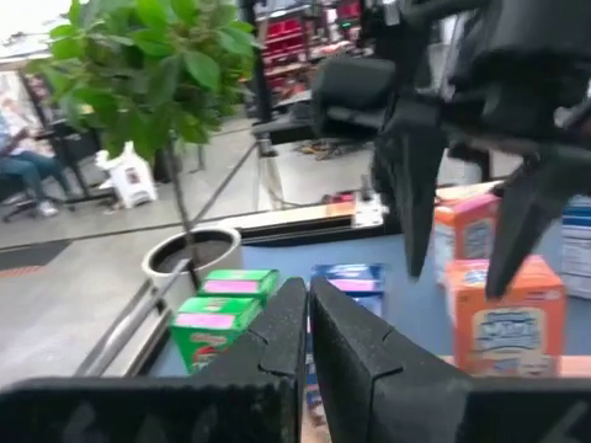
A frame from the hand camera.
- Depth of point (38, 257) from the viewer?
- 3.275 m
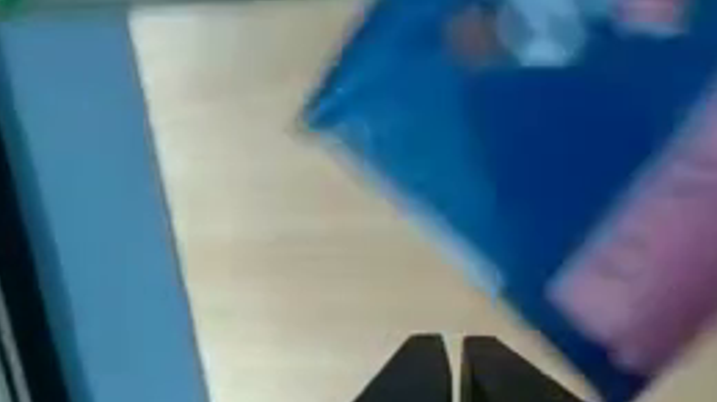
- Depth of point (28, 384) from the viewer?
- 0.375 m
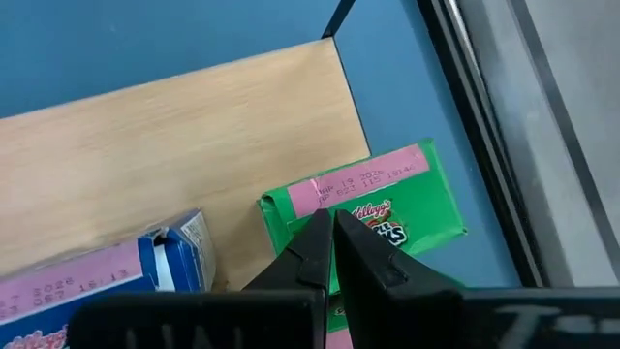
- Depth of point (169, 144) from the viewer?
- 0.216 m
